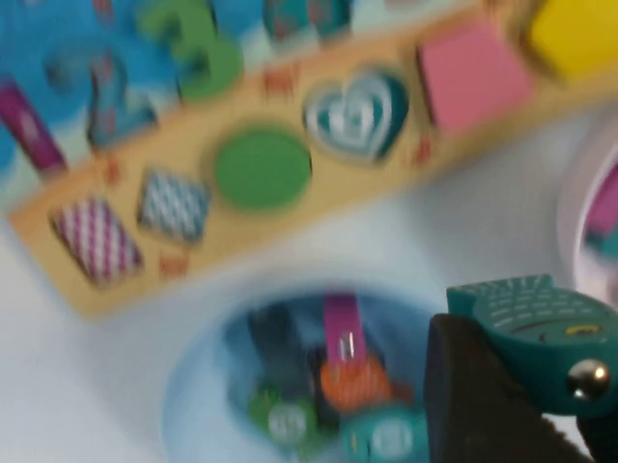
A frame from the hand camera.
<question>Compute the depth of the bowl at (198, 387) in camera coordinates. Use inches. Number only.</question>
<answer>8.9</answer>
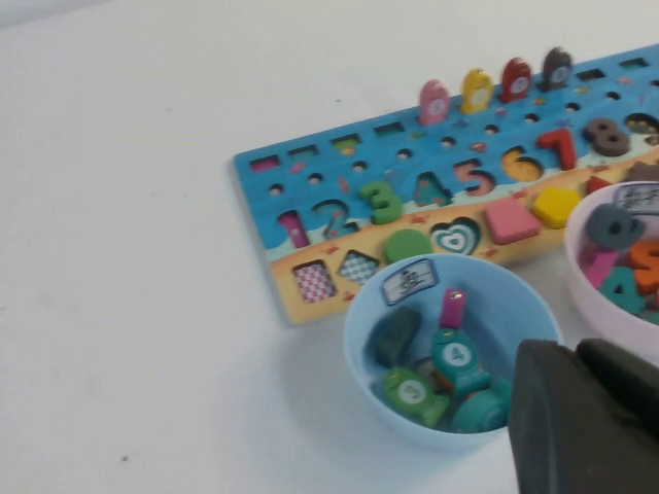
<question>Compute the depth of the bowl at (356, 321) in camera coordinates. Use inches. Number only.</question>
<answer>14.4</answer>
